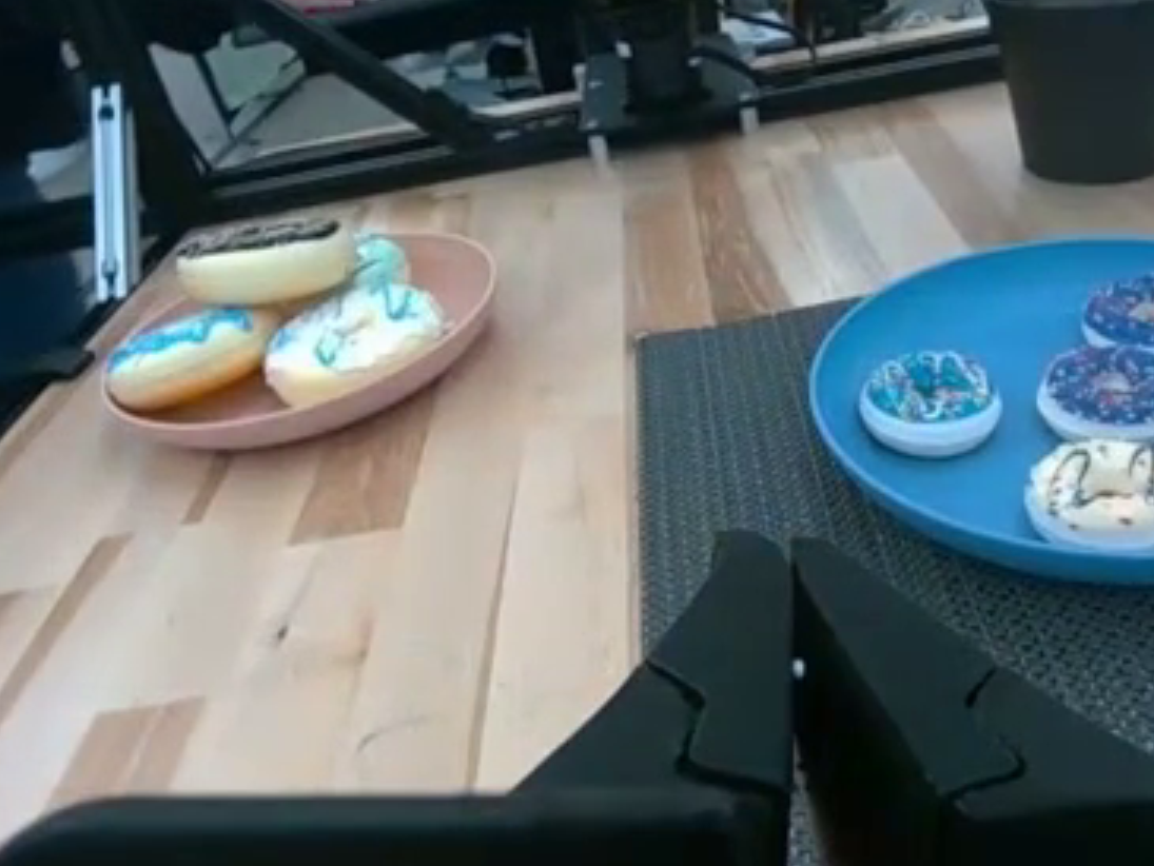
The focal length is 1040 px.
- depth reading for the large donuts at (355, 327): 17.5 in
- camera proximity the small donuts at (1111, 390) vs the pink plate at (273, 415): the small donuts
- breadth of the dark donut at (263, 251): 1.5 in
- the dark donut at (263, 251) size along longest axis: 3.2 in
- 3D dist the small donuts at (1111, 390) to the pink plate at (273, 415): 12.7 in
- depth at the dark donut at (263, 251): 18.4 in
